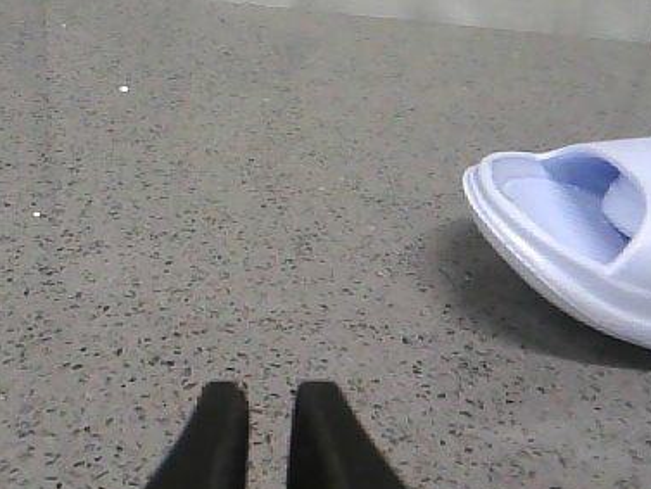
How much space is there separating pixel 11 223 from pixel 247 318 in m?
0.097

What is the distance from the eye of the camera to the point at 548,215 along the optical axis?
0.302m

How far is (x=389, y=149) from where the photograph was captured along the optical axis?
400 mm

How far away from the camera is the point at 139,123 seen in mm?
389

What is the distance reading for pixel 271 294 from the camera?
28.2 centimetres

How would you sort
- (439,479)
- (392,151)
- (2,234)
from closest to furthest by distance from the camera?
(439,479)
(2,234)
(392,151)

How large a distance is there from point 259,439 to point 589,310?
0.349 feet

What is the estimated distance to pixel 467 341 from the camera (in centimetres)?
27.5

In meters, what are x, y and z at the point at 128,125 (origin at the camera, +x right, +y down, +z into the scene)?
(-0.091, -0.055, 0.385)

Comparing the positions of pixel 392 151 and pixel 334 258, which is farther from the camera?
pixel 392 151

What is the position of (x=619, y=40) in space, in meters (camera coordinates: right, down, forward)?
(0.212, -0.148, 0.627)

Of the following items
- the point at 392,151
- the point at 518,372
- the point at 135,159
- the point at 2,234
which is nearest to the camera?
the point at 518,372

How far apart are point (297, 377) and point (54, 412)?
6.8 centimetres

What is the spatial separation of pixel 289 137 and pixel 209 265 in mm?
122

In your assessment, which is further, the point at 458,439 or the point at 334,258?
the point at 334,258

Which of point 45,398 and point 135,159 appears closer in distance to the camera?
point 45,398

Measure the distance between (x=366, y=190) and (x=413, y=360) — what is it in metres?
0.113

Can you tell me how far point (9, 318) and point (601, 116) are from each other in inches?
13.58

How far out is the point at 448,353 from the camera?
0.879 ft

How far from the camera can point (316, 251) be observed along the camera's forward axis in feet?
1.018

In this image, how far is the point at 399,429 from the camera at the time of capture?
0.770 ft

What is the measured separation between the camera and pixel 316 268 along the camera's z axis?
0.300 m

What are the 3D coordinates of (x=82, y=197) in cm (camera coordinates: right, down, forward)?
(-9.3, -1.8, 32.1)
